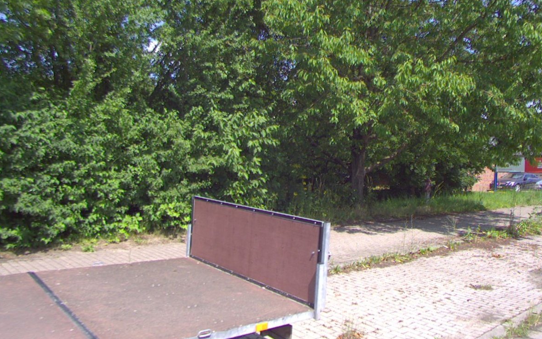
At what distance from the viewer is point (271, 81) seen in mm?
11778

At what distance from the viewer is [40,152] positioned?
254 inches

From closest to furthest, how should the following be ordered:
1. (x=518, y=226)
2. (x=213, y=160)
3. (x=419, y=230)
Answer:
(x=213, y=160)
(x=419, y=230)
(x=518, y=226)

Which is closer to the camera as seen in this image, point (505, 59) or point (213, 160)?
point (213, 160)

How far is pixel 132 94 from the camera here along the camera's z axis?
8.82 m

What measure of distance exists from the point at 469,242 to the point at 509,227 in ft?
7.85

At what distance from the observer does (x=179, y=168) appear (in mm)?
8282

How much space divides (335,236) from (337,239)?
0.34 meters

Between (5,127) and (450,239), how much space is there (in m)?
7.76

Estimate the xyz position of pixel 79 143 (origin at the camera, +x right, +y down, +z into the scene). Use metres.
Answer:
(-2.98, -0.38, 7.11)

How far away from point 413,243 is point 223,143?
388cm

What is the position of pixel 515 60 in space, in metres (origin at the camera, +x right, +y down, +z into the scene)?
(5.73, -2.45, 10.74)

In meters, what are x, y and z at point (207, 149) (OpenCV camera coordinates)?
(-1.23, -0.37, 8.81)

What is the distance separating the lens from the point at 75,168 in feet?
23.2

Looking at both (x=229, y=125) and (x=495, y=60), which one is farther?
(x=495, y=60)

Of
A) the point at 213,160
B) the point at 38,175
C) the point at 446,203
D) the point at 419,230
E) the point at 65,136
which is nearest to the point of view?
the point at 38,175

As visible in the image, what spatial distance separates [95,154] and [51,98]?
2.15 meters

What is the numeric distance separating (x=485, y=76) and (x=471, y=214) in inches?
228

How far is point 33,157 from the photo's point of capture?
6.62 metres

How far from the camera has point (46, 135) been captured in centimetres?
656

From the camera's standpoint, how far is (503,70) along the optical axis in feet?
35.4

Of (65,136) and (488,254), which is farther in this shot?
(488,254)

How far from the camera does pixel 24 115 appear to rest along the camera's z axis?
6.32 meters
